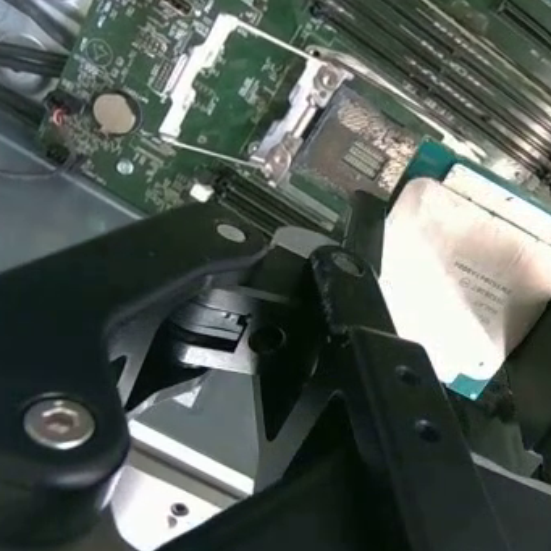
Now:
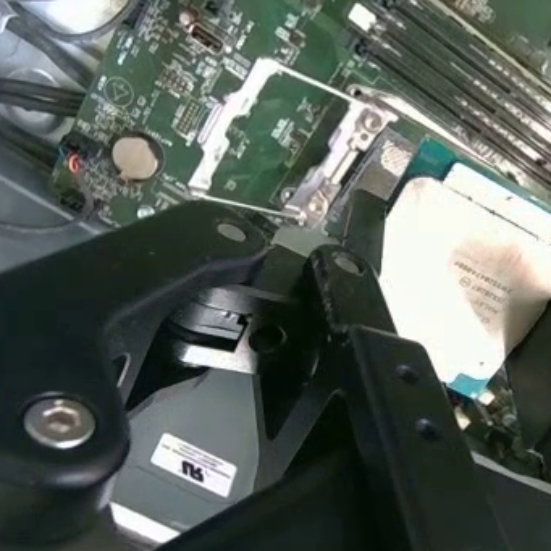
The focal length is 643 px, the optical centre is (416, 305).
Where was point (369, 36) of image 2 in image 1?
[323, 0]
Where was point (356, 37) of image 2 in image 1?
[310, 0]
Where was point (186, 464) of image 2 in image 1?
hidden
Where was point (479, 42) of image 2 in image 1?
[423, 6]
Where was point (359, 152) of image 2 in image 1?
[318, 108]
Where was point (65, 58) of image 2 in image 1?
[50, 23]
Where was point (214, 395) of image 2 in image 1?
hidden
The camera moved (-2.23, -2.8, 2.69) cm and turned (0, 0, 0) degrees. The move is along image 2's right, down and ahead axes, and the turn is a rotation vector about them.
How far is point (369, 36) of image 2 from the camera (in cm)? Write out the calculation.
Same point in image 1: (323, 0)
Lens distortion: small
With the camera's turn undone = (323, 0) rotated by (0, 0, 0) degrees = (323, 0)
Disparity in x = 323 - 369 = -46 px
Pixels from centre = 323 - 416 = -93 px
Depth = (focal length * move right - pixels from centre * move ahead) / disparity = (643 * (-2.23) - (-93) * 2.69) / (-46) = (-1433.89 - (-250.17)) / (-46) = -1183.72 / (-46) = 25.7 cm
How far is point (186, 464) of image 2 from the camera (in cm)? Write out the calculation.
Same point in image 1: hidden, so can't triangulate
Depth by eye: about 23.0 cm
